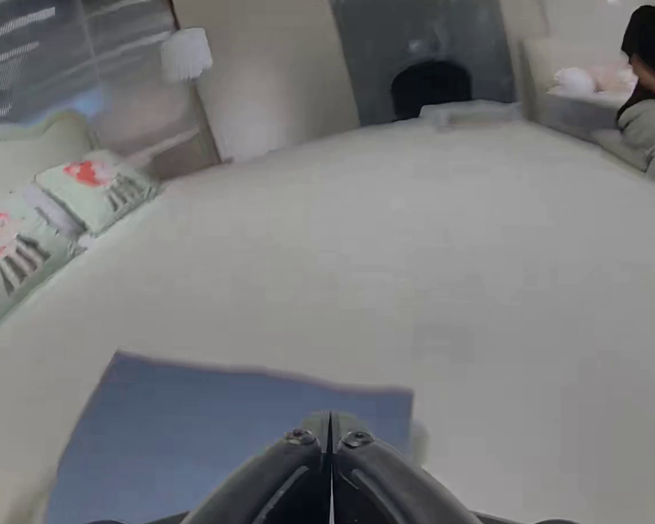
the point at 584,372 z distance from camera ... 0.165 m
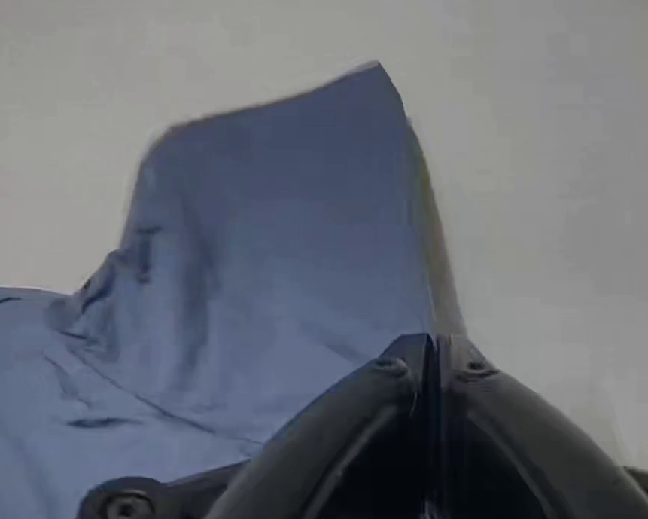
the point at 158,397 z distance from camera ... 0.189 m
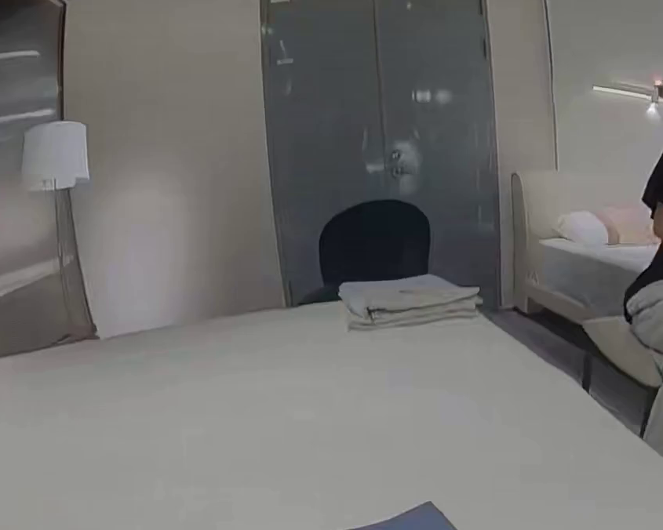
the point at 124,271 z distance from camera ... 2.840 m
